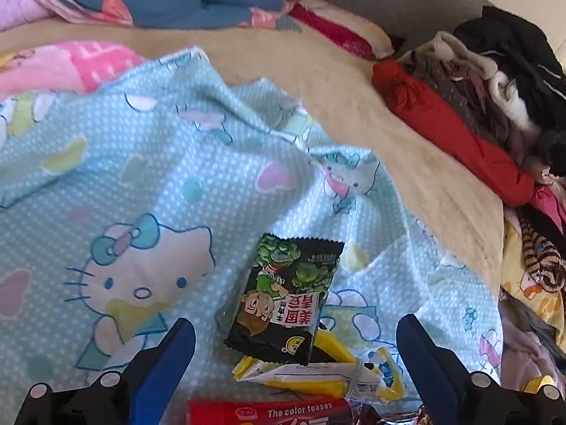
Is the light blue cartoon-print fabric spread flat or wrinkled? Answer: Spread out but wrinkled
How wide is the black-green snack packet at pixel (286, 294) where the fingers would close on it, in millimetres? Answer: Roughly 44 millimetres.
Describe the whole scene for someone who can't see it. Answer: A light blue cloth with a Hello Kitty print lies across a tan surface, with a few packaged items near the front between two dark gripper fingers. A black and green packet sits near a yellow wrapper and a red package. Piles of clothes and other fabrics lie along the right side and the top.
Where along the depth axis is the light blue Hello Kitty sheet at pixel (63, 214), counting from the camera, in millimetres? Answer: Maybe 146 millimetres.
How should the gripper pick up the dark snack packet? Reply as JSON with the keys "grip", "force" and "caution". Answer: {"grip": "close the jaws on its two side edges", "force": "gentle", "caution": "avoid crushing the contents or catching the fabric and the yellow wrapper beneath"}
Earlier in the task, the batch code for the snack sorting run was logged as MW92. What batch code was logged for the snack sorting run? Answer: The batch code logged for the run was MW92.
